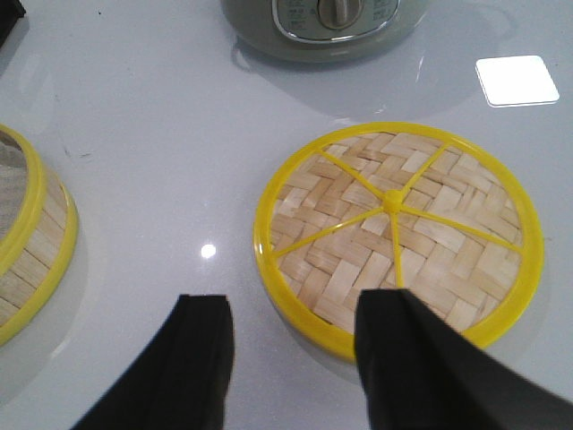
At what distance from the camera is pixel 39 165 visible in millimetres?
362

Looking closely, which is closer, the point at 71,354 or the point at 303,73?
the point at 71,354

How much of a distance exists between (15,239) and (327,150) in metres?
0.256

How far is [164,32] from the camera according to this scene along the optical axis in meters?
0.564

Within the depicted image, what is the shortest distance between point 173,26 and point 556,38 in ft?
1.478

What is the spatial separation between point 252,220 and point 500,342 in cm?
21.1

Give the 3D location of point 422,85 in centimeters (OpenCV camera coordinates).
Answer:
(14.5, -12.5, 46.4)

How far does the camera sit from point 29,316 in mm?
346

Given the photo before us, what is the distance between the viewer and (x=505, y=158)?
40.1 centimetres

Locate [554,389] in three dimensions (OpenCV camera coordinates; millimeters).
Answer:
(176, 120, 289)

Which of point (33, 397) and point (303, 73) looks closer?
point (33, 397)

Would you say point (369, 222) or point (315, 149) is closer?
point (369, 222)

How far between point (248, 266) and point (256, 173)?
9.8 centimetres

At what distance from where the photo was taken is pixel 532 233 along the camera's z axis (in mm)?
333

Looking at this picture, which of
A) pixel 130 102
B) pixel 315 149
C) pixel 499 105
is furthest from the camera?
pixel 130 102

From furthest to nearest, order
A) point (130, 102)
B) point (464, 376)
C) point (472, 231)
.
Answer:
point (130, 102)
point (472, 231)
point (464, 376)

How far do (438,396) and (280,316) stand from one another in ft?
0.870

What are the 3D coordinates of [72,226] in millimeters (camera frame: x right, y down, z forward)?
(-184, 19, 388)

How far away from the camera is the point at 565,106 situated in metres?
0.429

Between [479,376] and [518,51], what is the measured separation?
50.1 cm

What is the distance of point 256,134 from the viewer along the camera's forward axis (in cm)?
44.7

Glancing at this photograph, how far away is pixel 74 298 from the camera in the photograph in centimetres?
35.9

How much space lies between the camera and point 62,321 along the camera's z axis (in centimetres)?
35.0
